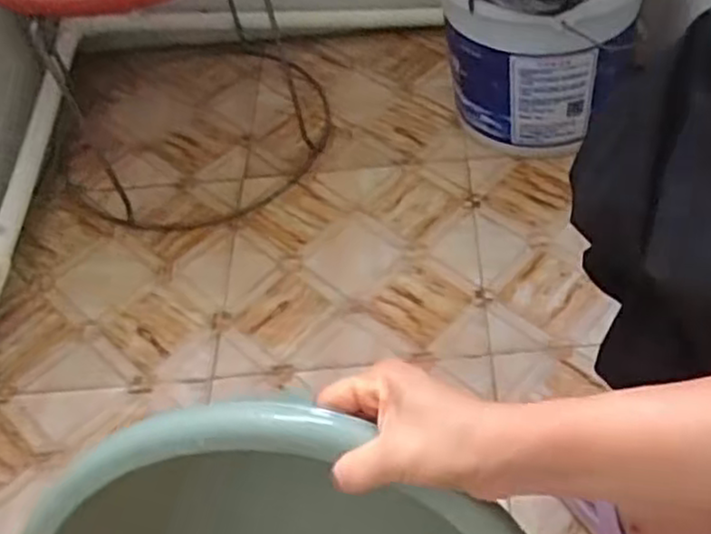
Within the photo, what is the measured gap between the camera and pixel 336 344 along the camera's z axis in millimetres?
790

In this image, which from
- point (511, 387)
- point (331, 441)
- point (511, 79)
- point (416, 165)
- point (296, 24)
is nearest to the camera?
point (331, 441)

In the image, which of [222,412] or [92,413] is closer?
[222,412]

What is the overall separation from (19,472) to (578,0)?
2.381ft

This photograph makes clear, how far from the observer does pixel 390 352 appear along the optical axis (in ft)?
2.562

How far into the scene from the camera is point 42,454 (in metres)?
0.768

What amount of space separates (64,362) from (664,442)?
0.673 m

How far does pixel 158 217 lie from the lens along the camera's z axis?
36.93 inches

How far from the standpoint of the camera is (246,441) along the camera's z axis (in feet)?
1.323

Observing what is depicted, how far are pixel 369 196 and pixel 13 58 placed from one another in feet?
1.704

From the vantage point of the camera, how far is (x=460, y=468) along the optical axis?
1.180 ft

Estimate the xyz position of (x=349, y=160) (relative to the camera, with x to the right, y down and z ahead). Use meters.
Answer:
(-0.006, -0.140, 0.960)

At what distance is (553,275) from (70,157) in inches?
25.75

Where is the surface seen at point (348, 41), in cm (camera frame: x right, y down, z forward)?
(-0.9, -34.1, 109.5)

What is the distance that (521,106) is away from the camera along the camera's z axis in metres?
0.853

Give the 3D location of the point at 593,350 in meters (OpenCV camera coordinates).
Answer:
(0.252, 0.088, 0.742)

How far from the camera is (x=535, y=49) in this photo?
0.775 meters

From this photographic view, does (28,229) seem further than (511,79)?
Yes

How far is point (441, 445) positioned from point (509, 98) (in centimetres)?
59.1

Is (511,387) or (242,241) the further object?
(242,241)

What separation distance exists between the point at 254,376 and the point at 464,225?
0.301 metres

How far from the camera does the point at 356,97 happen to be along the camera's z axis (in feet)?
3.413

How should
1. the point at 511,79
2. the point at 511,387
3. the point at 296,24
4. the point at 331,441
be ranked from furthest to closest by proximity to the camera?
the point at 296,24 > the point at 511,79 > the point at 511,387 > the point at 331,441
